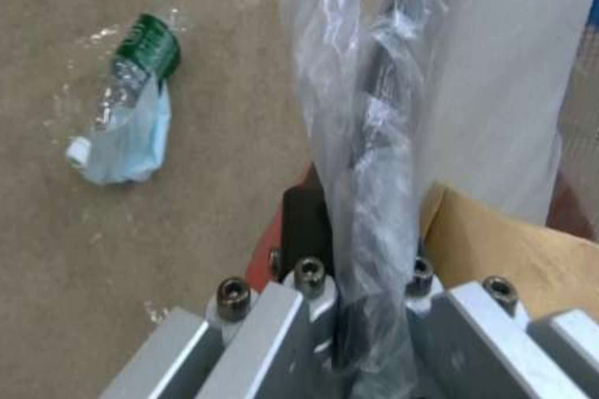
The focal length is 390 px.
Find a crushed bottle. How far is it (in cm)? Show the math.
Pixel: (134, 98)
Edge pixels: (103, 89), (169, 122)
Apparent size = √((169 - 103)² + (122 - 89)²) = 74 px
Physical size ≈ 7.6 cm
Distance from the camera = focal length × physical size / apparent size = 390 × 7.6 / 74 = 40.1 cm
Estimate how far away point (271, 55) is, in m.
0.550
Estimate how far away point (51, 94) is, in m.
0.435
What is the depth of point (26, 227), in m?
0.380
